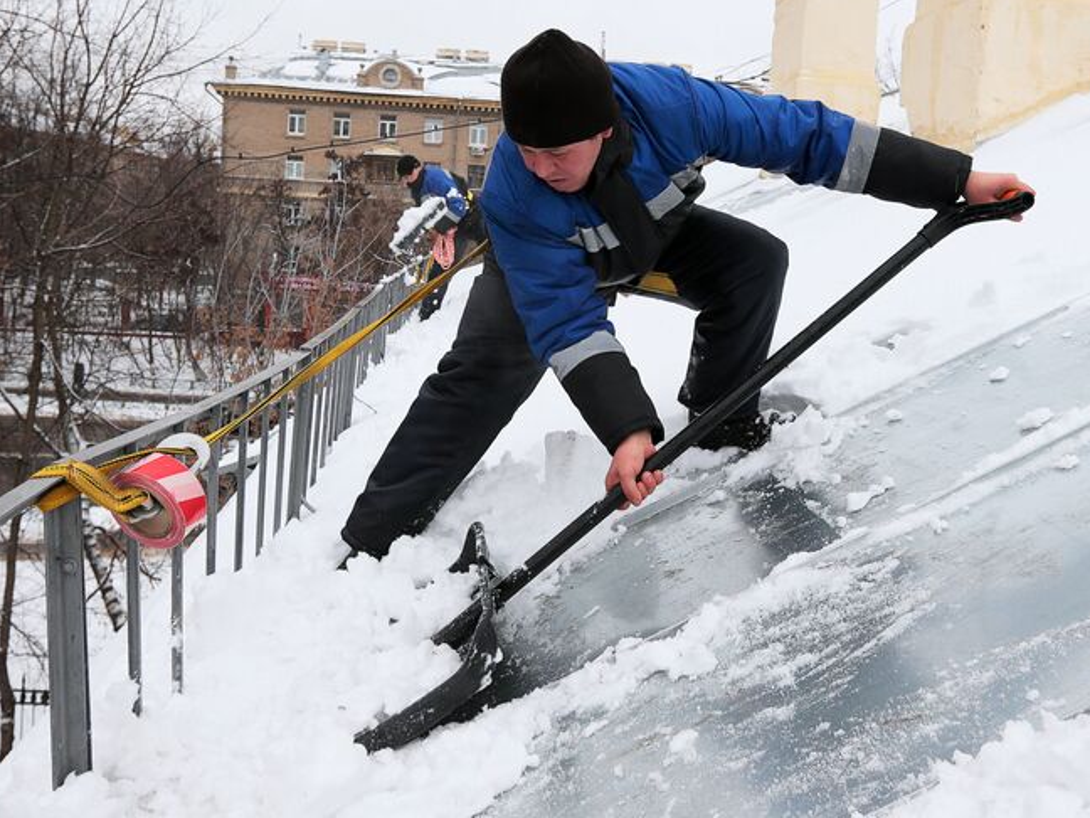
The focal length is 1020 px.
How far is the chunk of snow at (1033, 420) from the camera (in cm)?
277.0
